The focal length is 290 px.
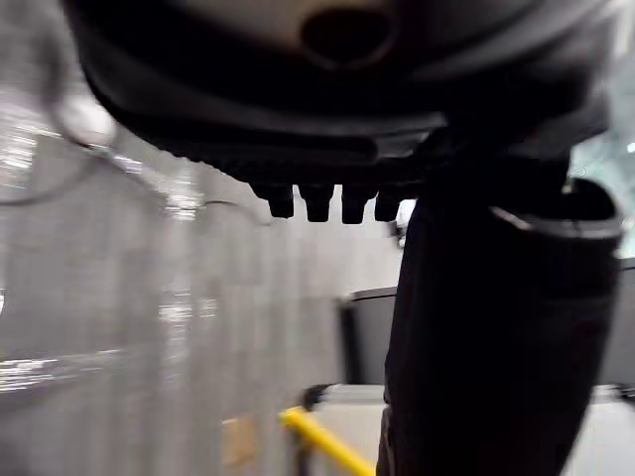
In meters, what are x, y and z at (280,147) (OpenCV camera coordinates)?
(-0.010, -0.022, 0.059)

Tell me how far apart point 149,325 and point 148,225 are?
265 mm

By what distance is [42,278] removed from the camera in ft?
1.92

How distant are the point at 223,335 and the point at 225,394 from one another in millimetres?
182

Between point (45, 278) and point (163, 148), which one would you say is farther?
point (45, 278)

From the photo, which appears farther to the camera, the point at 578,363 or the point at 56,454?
the point at 56,454

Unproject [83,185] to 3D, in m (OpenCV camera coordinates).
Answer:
(-0.564, -0.161, 0.671)

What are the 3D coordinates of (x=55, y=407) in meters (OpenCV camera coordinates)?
(-0.536, 0.292, 0.566)

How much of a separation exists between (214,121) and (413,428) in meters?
0.08

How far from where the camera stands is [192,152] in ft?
0.20

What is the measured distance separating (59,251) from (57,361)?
0.22 m

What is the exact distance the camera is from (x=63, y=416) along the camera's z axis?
1.886 feet

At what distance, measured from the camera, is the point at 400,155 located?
0.06m

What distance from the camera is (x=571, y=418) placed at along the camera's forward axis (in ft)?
0.17

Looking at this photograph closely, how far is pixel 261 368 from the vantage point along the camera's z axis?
44.85 inches

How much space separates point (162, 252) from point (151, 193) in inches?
6.48

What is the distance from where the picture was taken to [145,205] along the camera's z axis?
0.80 meters

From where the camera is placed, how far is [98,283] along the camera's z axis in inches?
26.50

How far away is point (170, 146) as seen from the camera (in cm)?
6.1

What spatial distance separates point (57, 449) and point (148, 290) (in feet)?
1.18

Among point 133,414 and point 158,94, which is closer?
point 158,94
